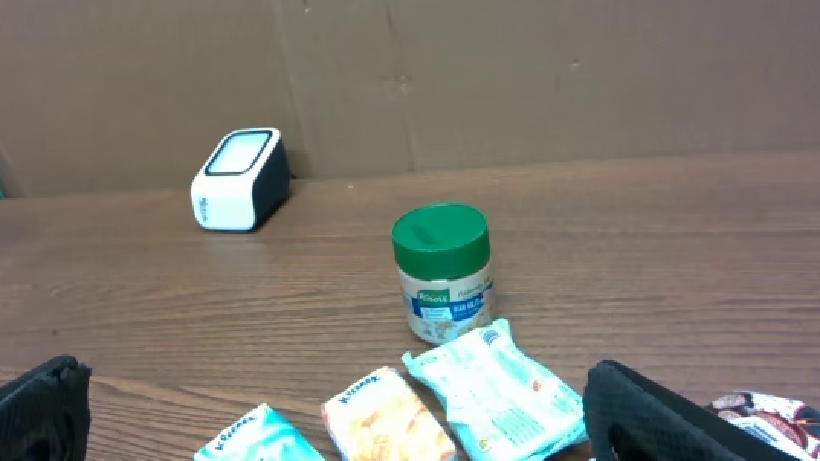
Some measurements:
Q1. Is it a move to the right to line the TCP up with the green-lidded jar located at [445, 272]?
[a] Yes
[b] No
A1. a

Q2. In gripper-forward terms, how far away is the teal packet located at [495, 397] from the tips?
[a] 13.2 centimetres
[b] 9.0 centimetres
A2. a

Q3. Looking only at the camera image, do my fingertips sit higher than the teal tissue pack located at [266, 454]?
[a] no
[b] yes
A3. b

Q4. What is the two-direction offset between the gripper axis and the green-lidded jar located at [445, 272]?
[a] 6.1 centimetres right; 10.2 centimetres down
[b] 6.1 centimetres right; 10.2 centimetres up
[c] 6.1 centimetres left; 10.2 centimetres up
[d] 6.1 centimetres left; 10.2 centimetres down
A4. a

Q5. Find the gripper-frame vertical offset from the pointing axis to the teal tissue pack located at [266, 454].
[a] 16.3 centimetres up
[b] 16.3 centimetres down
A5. b

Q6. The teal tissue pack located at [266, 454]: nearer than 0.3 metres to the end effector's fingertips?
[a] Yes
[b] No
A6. a

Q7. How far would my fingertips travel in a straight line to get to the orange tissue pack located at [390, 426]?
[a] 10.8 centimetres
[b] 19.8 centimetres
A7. b

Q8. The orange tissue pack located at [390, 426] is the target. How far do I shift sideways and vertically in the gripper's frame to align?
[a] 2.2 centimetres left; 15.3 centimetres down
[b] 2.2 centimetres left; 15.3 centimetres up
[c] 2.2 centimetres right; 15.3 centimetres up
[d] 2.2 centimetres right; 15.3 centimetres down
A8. d

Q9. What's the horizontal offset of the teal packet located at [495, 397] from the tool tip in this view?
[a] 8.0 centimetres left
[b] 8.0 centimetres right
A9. b

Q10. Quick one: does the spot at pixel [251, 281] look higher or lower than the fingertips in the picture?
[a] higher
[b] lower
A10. a

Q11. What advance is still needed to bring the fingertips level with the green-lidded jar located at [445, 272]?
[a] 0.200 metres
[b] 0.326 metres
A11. a

